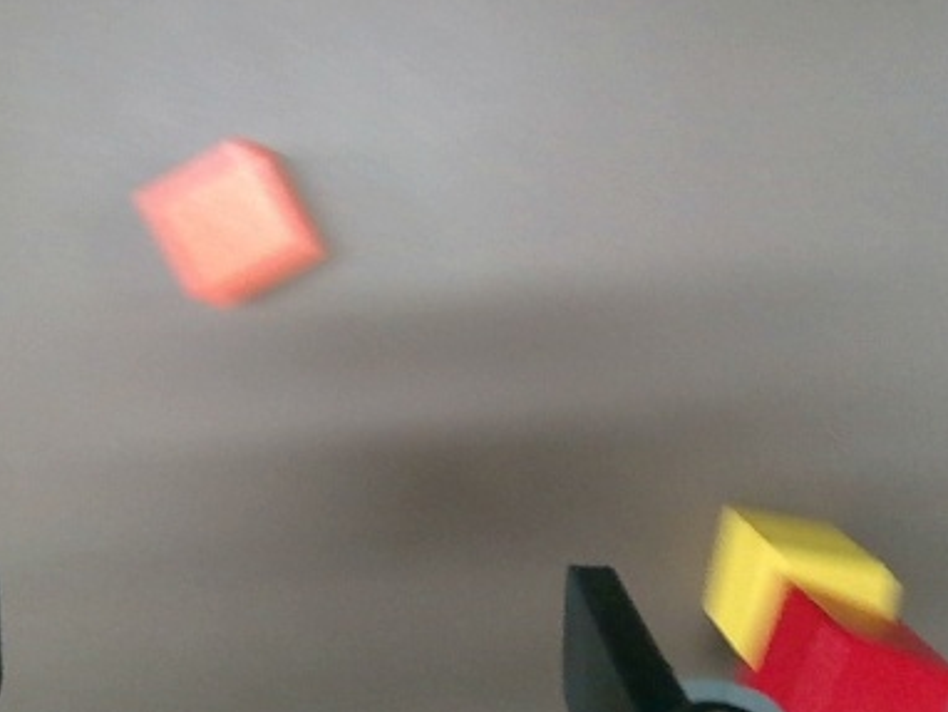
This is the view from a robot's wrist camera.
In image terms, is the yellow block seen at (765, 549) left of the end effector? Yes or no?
No
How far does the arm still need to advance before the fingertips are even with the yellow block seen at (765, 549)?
Only counting the approach direction, the yellow block seen at (765, 549) is forward of the fingertip plane by 22.6 cm.
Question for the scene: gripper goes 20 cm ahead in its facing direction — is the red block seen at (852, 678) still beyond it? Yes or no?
No
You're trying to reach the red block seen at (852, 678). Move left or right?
Relative to the gripper, the red block seen at (852, 678) is on the right.
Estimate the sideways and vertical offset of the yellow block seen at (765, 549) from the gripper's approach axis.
In the gripper's own frame, pointing the fingers straight at the yellow block seen at (765, 549) calls for a shift of 18.5 cm right and 9.3 cm down.
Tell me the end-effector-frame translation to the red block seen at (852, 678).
The fingertips will meet the red block seen at (852, 678) after a gripper-frame move of 18.6 cm right, 11.0 cm down and 15.8 cm forward.
